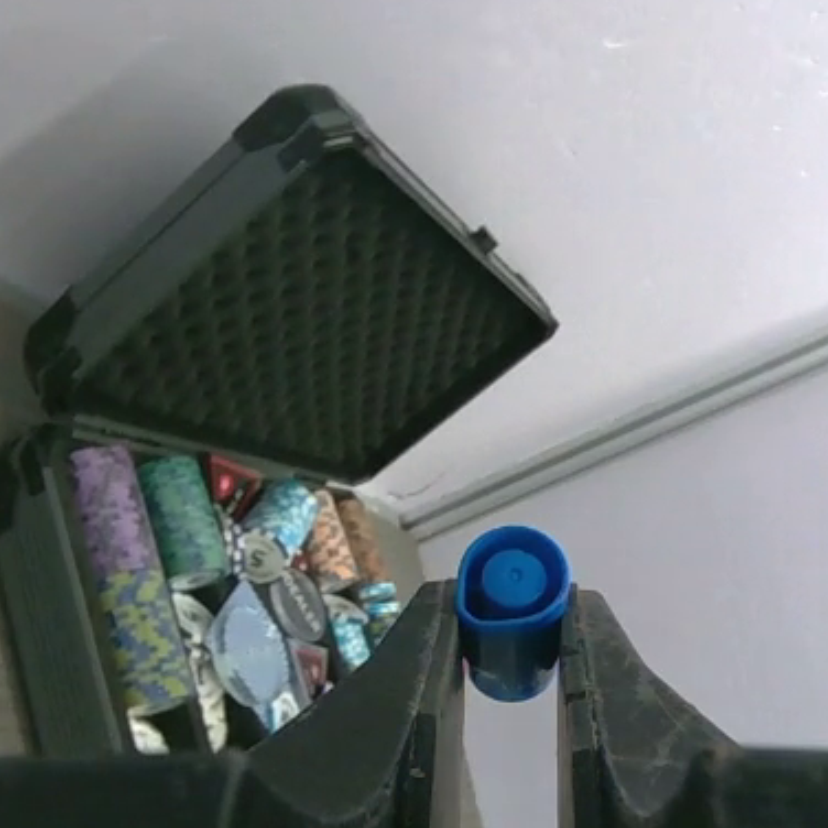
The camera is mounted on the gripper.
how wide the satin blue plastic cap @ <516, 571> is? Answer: 1.5 cm
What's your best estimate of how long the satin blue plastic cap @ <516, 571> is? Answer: 2.5 cm
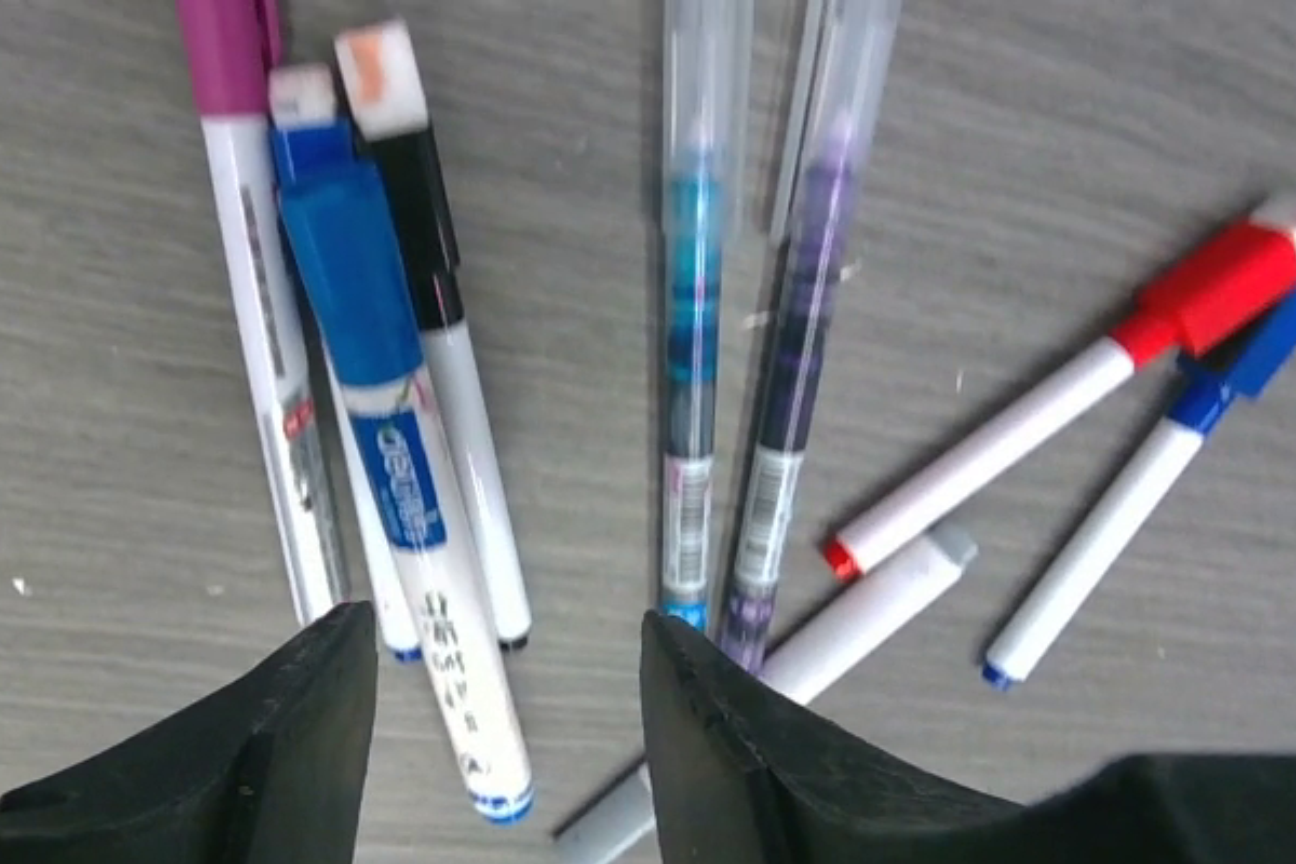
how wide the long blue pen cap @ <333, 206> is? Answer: 1.4 cm
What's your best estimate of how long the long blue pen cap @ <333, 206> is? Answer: 3.1 cm
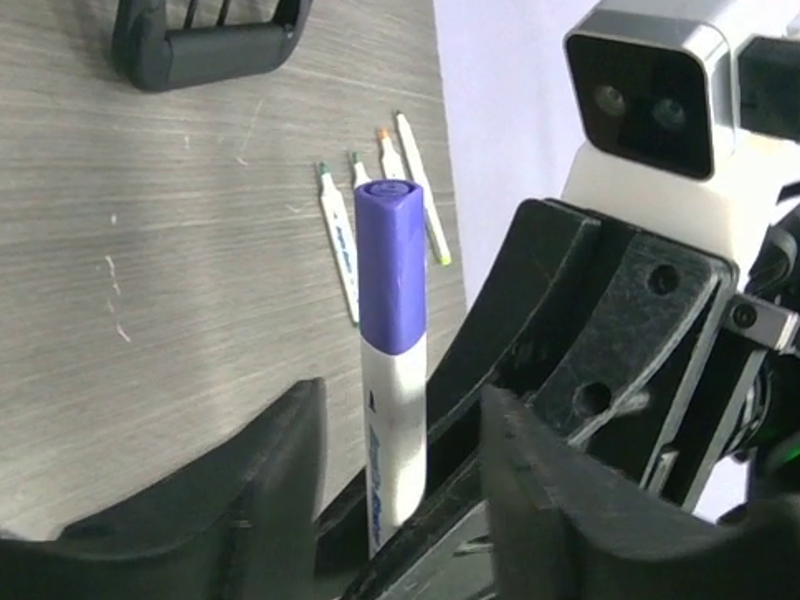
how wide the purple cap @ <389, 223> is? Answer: 1.2 cm
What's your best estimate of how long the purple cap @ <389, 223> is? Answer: 3.2 cm
